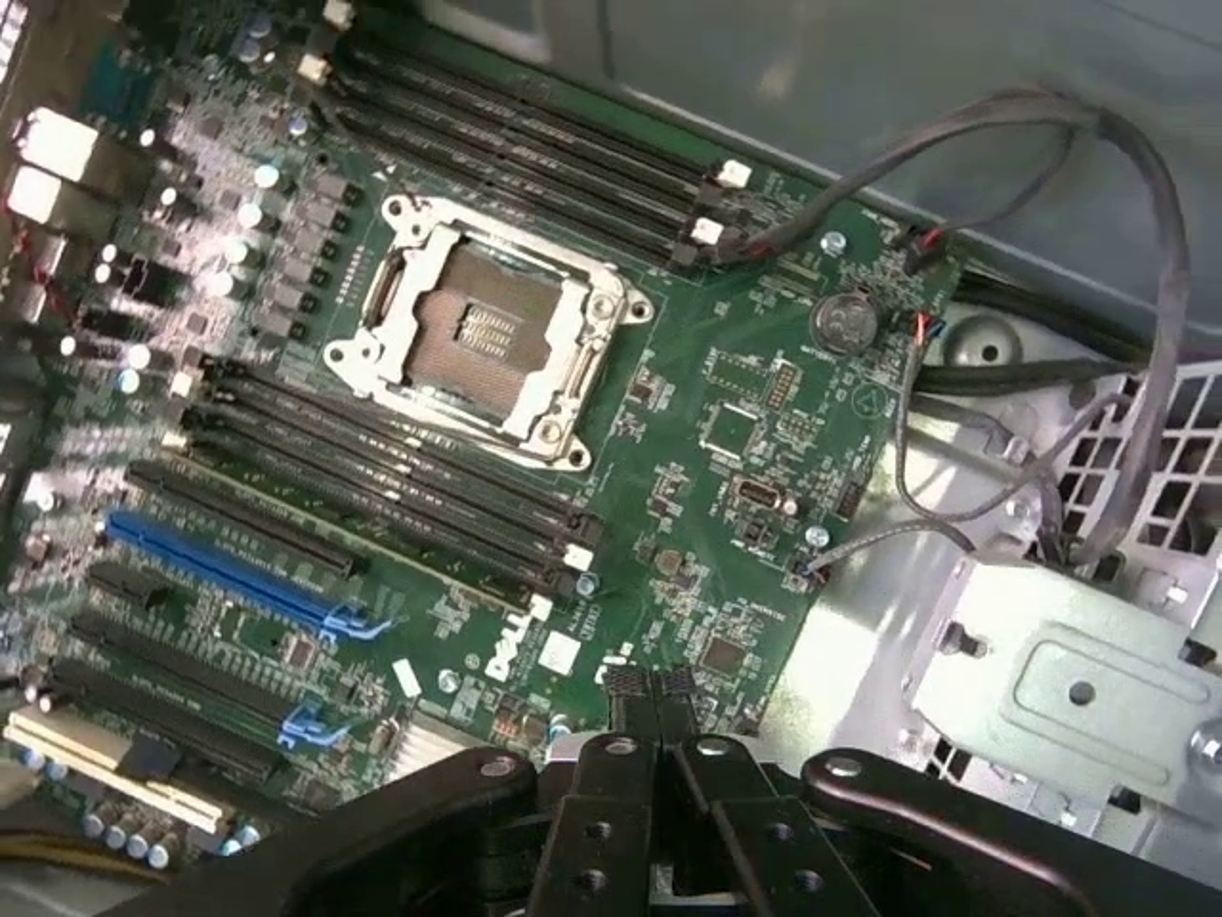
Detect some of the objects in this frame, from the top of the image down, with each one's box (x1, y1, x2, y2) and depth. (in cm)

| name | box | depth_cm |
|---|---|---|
| green computer motherboard | [0, 2, 959, 850] | 27.6 |
| black memory slot | [340, 32, 705, 195] | 25.9 |
| black memory slot | [336, 61, 695, 235] | 26.2 |
| black cable | [714, 90, 1190, 564] | 16.5 |
| black memory slot | [336, 103, 670, 267] | 26.2 |
| black cable | [932, 128, 1079, 237] | 17.7 |
| black cable | [953, 271, 1149, 365] | 26.9 |
| black memory slot | [210, 359, 603, 546] | 26.7 |
| black cable | [915, 359, 1140, 397] | 26.7 |
| black memory slot | [221, 380, 575, 558] | 26.3 |
| black memory slot | [233, 401, 563, 567] | 27.0 |
| black memory slot | [220, 416, 573, 594] | 27.0 |
| black memory slot | [126, 460, 361, 577] | 26.8 |
| blue expansion slot | [107, 510, 391, 640] | 26.8 |
| black memory slot | [86, 560, 170, 609] | 26.9 |
| black memory slot | [69, 609, 294, 726] | 27.2 |
| black memory slot | [52, 659, 281, 781] | 27.3 |

